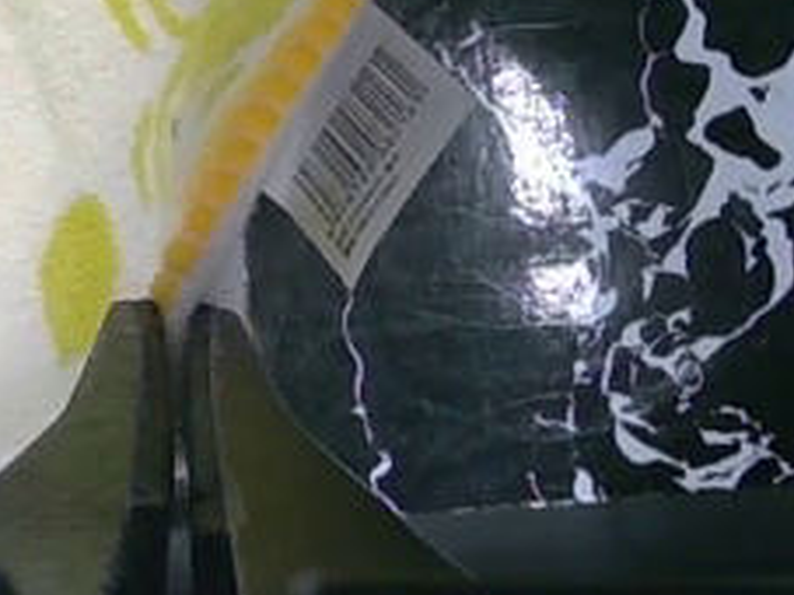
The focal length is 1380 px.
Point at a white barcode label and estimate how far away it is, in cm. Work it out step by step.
Location: (383, 145)
Edge pixels: (301, 233), (424, 50)
Span in the image = sqrt((424 - 301)**2 + (233 - 50)**2) = 220 px
Actual span ~ 5.2 cm
Depth = focal length * actual span / span in the image = 1380 * 5.2 / 220 = 32.6 cm
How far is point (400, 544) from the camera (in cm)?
8.5
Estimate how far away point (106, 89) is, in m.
0.319
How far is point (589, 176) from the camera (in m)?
0.304
